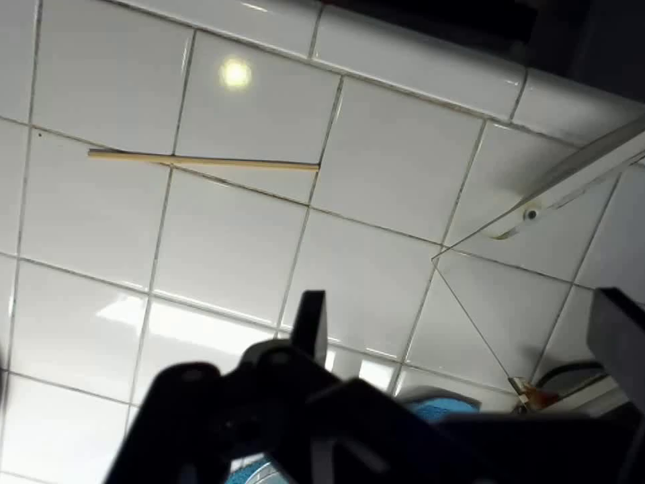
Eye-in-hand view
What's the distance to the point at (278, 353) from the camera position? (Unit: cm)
11.7 cm
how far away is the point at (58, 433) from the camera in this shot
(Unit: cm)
49.8 cm
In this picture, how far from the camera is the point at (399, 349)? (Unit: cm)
42.3 cm
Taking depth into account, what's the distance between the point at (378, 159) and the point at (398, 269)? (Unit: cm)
9.2 cm
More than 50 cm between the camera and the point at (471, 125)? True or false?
False
